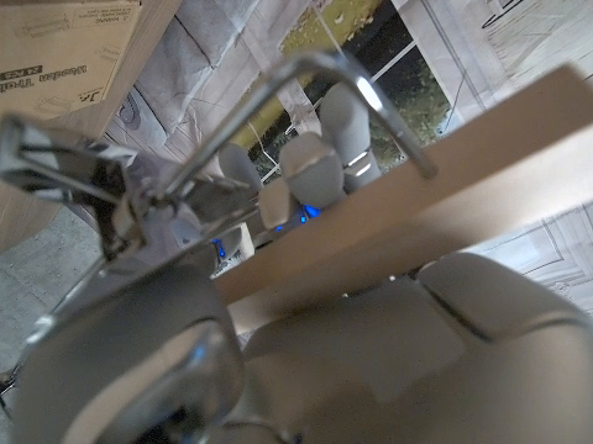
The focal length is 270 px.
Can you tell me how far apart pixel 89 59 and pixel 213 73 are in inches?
9.33

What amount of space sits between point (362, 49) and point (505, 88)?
17.1 cm

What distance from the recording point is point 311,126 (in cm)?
42.8

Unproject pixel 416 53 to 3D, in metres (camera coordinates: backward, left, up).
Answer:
(-0.334, -0.144, 0.185)

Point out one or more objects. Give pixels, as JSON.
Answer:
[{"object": "pale bar", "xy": [437, 185]}, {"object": "wire clip", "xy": [53, 156]}]

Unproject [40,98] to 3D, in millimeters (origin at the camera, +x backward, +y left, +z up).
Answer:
(-257, 238, 106)

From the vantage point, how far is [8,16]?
7.05 inches

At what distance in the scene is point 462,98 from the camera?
1.104 feet

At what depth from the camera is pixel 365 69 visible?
36.4cm

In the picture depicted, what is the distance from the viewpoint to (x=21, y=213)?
0.623 m

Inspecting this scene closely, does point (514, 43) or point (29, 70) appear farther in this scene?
point (514, 43)

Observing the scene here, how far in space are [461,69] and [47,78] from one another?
1.383 feet

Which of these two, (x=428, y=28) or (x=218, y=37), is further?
(x=218, y=37)

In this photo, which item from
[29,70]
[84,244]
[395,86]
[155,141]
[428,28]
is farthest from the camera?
[84,244]

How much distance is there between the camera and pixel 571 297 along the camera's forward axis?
495mm

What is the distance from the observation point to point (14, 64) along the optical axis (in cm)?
20.9

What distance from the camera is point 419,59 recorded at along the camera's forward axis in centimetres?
33.5

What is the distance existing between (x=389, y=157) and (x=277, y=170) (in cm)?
19.7
